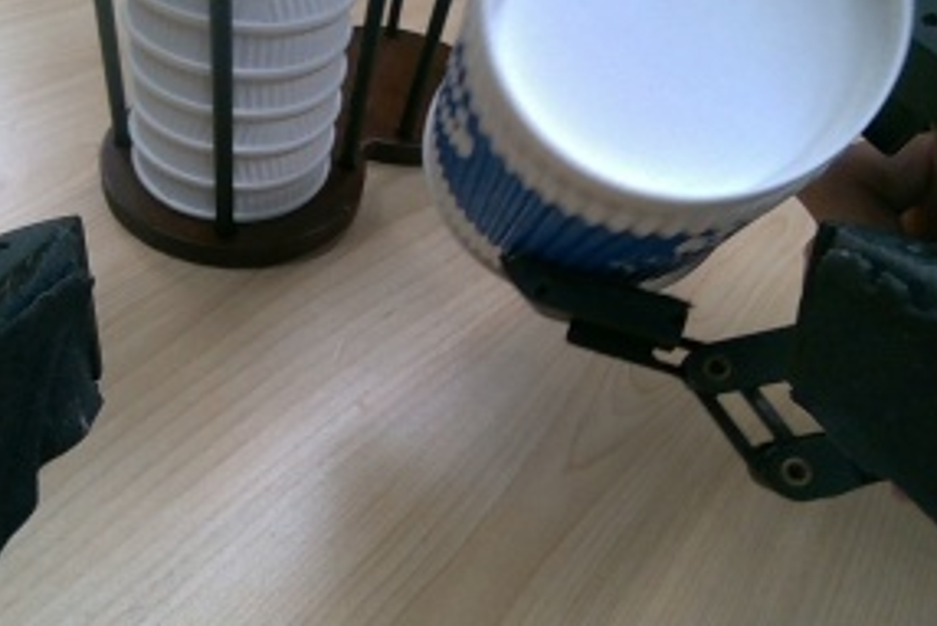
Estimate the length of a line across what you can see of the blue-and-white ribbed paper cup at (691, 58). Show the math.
Actual size ≈ 6.4 cm
Endpoints: (462, 26), (890, 87)
Size in pixels = √((890 − 462)² + (87 − 26)²) = 432 px
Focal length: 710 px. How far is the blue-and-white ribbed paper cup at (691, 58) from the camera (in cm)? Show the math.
Distance from the camera = focal length × actual size / size in pixels = 710 × 6.4 / 432 = 10.5 cm
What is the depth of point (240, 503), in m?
0.20
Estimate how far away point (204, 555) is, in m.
0.19
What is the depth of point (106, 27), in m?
0.25
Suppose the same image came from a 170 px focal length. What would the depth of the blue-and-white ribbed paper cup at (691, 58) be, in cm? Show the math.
Distance from the camera = focal length × actual size / size in pixels = 170 × 6.4 / 432 = 2.5 cm
